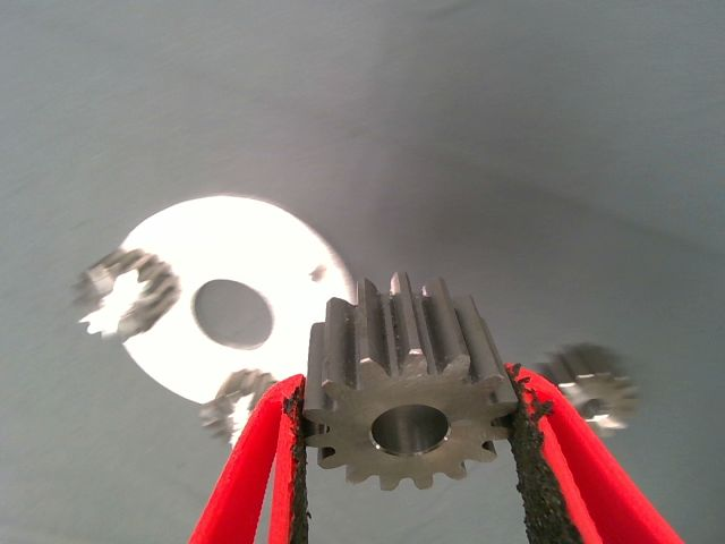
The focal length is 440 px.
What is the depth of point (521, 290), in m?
0.24
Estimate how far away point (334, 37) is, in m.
0.20
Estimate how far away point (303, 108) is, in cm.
20.7
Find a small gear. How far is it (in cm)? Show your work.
Location: (129, 288)
Opposite edges: (102, 260), (149, 328)
Apparent span = √((149 - 102)² + (328 - 260)²) = 83 px
Actual span ≈ 4.1 cm
Depth = focal length · actual span / apparent span = 440 · 4.1 / 83 = 21.7 cm
